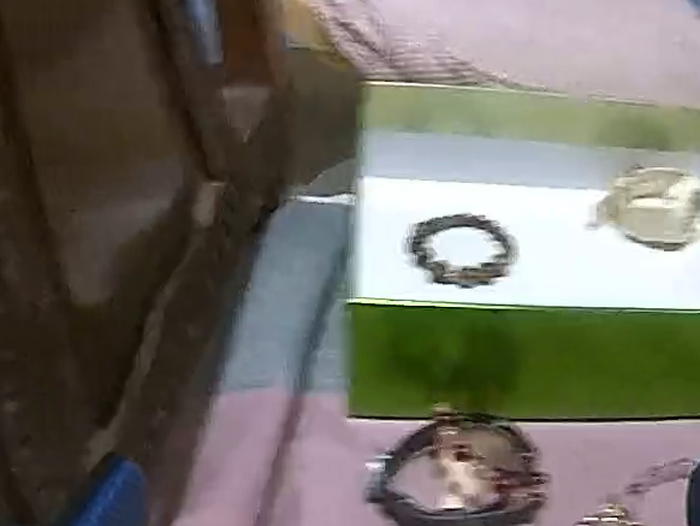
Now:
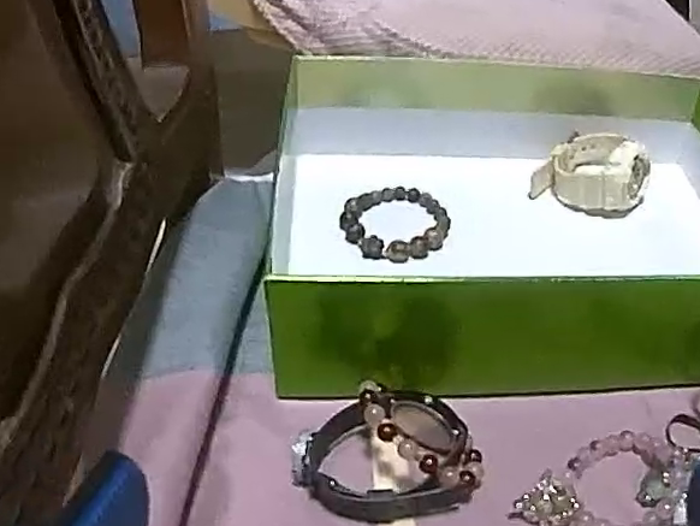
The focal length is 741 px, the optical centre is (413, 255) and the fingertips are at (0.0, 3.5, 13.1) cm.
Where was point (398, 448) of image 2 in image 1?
[469, 469]
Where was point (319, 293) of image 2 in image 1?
[389, 315]
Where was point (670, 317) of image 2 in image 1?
out of view
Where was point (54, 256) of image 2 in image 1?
[143, 271]
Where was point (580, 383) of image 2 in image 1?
[639, 410]
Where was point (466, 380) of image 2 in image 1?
[530, 405]
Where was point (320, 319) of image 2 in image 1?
[391, 341]
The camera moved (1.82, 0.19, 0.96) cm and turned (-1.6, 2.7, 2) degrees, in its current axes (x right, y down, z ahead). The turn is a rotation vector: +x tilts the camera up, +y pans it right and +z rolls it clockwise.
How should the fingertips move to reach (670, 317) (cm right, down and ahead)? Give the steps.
In image 1: out of view, so can't triangulate
Depth: about 31.2 cm
Right of the camera: about 11.3 cm
Down from the camera: about 2.7 cm
Offset = (right, down, depth) - fingertips = (11.3, 2.7, 31.2) - (0.0, 3.5, 13.1) = (11.3, -0.8, 18.1) cm
Between the fingers? no
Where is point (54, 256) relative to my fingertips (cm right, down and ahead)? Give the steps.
In image 1: (143, 271)
Lens distortion: too large to triangulate
Depth: about 22.3 cm
Right of the camera: about -11.8 cm
Down from the camera: about 0.1 cm
Offset = (right, down, depth) - fingertips = (-11.8, 0.1, 22.3) - (0.0, 3.5, 13.1) = (-11.8, -3.4, 9.2) cm
Between the fingers? no
